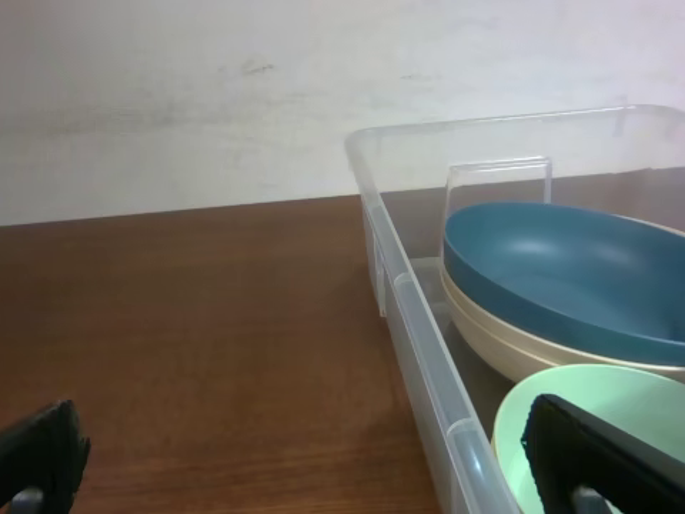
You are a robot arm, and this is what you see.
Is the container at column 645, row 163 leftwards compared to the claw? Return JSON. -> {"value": false}
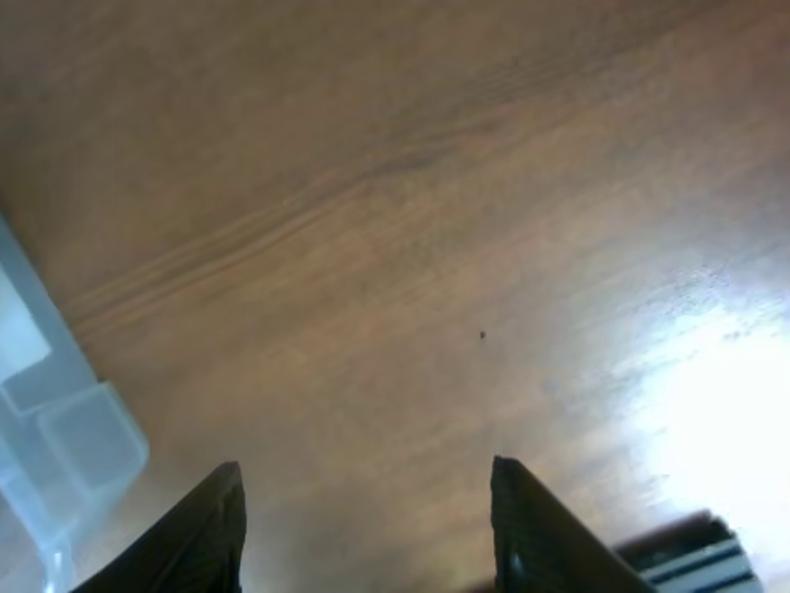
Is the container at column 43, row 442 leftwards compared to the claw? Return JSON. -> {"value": true}
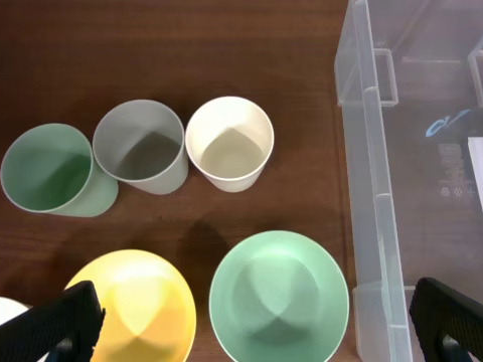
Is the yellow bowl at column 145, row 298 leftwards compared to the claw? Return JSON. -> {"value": true}
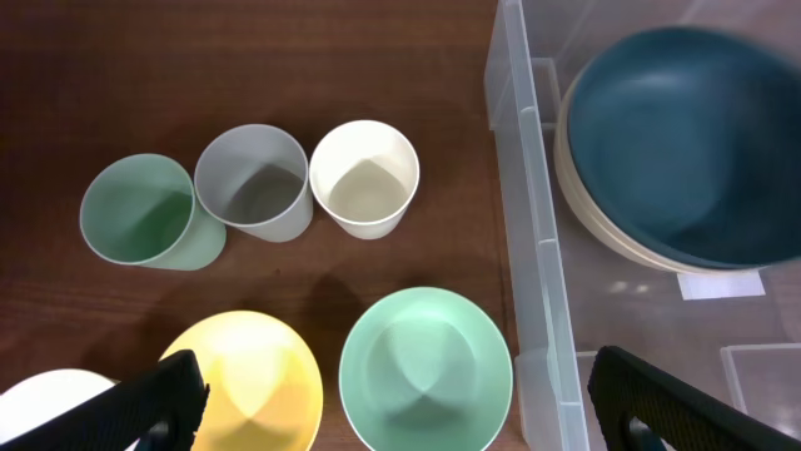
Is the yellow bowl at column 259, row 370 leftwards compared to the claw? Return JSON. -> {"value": true}
